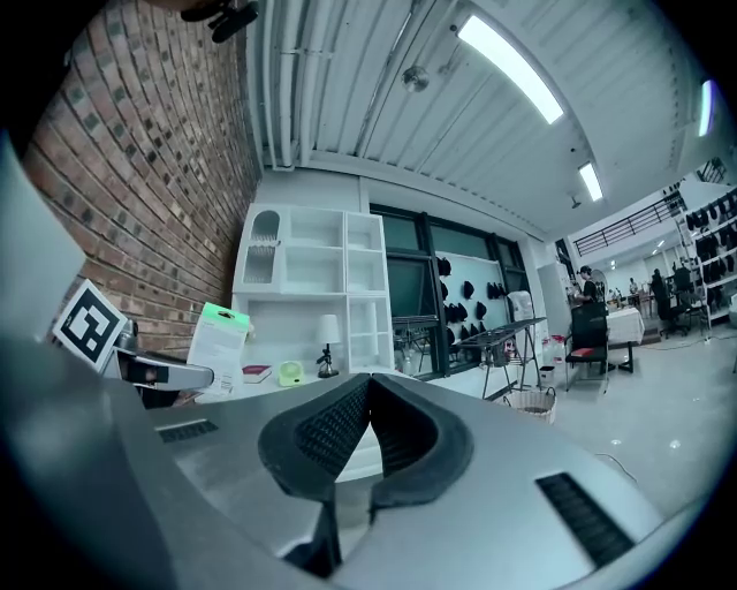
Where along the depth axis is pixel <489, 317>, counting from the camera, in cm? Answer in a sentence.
Relative to the camera, pixel <489, 317> sits at a depth of 234.8 centimetres.

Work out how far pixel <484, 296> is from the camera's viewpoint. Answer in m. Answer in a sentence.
The estimated depth of pixel <484, 296> from the camera is 2.407 metres.

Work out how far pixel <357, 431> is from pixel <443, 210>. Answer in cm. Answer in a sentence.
distance from pixel <357, 431> to pixel <443, 210> is roughly 277.4 centimetres

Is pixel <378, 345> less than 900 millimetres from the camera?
No.

